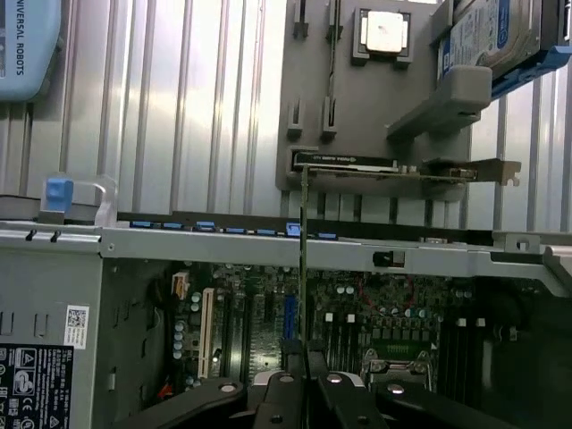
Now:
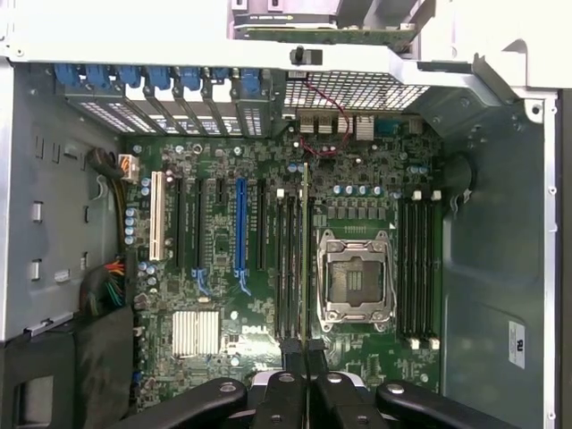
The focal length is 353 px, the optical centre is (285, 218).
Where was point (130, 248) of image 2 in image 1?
[178, 362]
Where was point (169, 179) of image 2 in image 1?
[219, 297]
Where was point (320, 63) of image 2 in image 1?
[402, 264]
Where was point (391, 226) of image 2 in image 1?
[433, 346]
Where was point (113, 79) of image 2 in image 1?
hidden
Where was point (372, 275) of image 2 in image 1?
hidden
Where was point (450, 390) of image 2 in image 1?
out of view
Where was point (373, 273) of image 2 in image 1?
hidden
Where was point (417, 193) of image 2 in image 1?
[462, 320]
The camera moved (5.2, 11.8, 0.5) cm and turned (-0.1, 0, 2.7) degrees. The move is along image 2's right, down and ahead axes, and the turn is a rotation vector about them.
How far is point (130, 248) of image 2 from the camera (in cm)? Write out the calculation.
In image 1: (178, 362)
Lens distortion: small
With the camera's turn undone = (178, 362) rotated by (0.1, 0, -2.7) degrees = (185, 366)
Parallax in y = 366 - 248 = 118 px
Pixels from centre = 366 - 218 = 148 px
Depth = (focal length · move down - pixels from centre · move ahead) / parallax = (353 · 11.8 - 148 · 0.5) / 118 = (4165.4 - 74) / 118 = 4091.4 / 118 = 34.7 cm
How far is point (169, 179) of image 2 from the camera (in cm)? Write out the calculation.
In image 1: (219, 297)
Lens distortion: small
With the camera's turn undone = (219, 297) rotated by (0.1, 0, -2.7) degrees = (223, 299)
Parallax in y = 299 - 179 = 120 px
Pixels from centre = 299 - 218 = 81 px
Depth = (focal length · move down - pixels from centre · move ahead) / parallax = (353 · 11.8 - 81 · 0.5) / 120 = (4165.4 - 40.5) / 120 = 4124.9 / 120 = 34.4 cm
